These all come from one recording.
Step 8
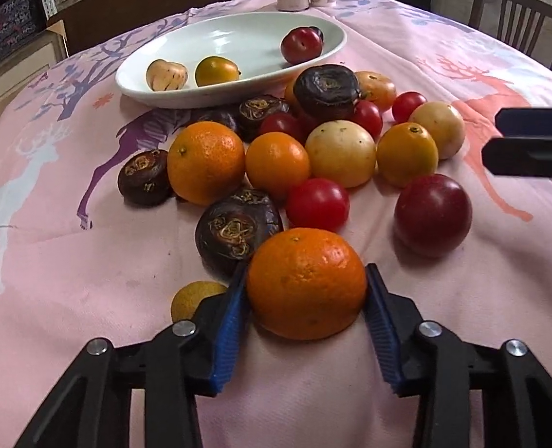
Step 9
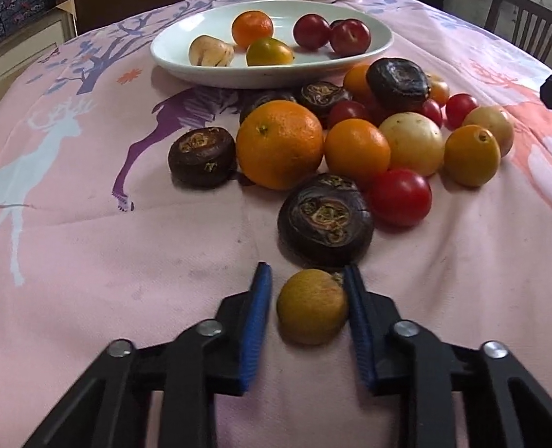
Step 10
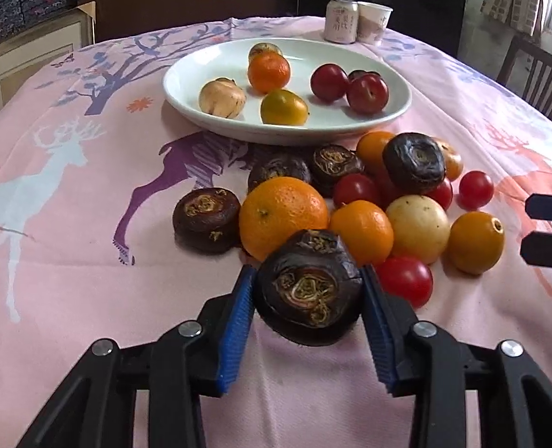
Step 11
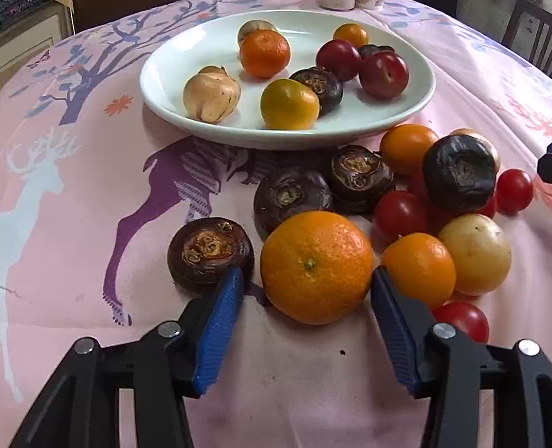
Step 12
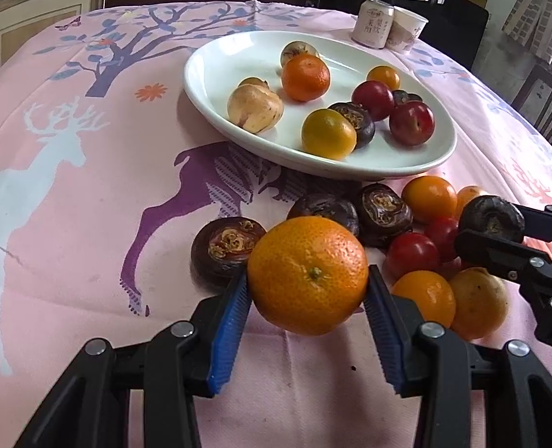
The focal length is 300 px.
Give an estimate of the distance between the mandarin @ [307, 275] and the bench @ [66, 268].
13.2 centimeters
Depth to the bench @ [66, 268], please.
13.5 centimeters
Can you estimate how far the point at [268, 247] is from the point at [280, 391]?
6.8 centimeters
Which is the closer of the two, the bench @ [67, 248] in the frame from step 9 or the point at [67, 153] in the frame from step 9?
the bench @ [67, 248] in the frame from step 9
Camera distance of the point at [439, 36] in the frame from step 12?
109.6 centimeters
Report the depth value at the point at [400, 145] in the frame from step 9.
14.7 centimeters
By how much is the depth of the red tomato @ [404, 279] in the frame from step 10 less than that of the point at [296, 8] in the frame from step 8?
34.2 centimeters
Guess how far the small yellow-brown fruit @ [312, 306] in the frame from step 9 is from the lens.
10.2 centimeters
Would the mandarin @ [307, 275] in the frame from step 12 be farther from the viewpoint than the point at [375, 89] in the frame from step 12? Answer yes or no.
no
